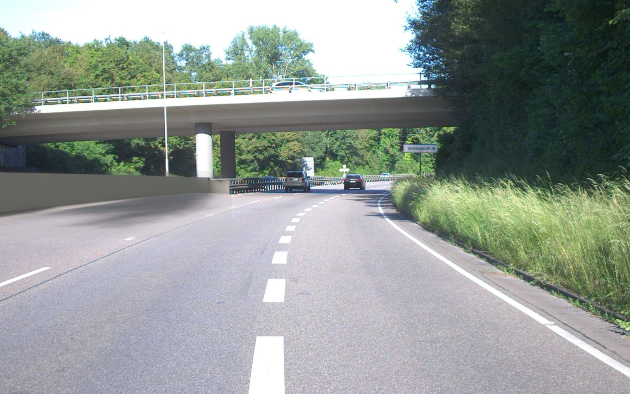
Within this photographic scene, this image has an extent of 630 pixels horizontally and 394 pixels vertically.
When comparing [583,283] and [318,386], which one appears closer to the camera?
[318,386]

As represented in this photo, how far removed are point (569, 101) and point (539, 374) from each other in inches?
889

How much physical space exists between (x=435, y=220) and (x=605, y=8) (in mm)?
9313

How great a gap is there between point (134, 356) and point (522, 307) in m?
5.49

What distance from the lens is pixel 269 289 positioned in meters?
15.0

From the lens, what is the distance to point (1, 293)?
14.1m

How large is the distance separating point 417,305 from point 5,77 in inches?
2743

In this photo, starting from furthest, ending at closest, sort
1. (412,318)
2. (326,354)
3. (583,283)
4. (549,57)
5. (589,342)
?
1. (549,57)
2. (583,283)
3. (412,318)
4. (589,342)
5. (326,354)

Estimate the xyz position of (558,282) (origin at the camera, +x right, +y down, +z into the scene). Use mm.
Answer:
(3302, 1157, 15573)

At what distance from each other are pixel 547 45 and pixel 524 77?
183 inches

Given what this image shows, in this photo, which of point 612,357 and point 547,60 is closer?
point 612,357

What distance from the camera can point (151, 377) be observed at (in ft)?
28.0

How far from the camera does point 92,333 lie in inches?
423

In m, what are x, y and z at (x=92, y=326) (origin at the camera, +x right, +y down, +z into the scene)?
(-2.19, 1.27, 11.32)

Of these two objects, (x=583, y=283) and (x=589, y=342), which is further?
(x=583, y=283)

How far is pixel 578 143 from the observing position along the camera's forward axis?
99.8 feet

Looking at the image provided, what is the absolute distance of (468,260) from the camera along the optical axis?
795 inches

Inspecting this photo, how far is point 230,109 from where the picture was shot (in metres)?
79.9

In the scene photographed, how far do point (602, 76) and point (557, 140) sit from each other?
4.81 metres

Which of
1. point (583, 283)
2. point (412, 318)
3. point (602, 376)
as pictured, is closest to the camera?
point (602, 376)

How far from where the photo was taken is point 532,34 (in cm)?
3542

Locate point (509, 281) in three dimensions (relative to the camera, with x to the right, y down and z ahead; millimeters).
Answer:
(2814, 1218, 16609)

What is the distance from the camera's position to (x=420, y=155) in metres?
66.8
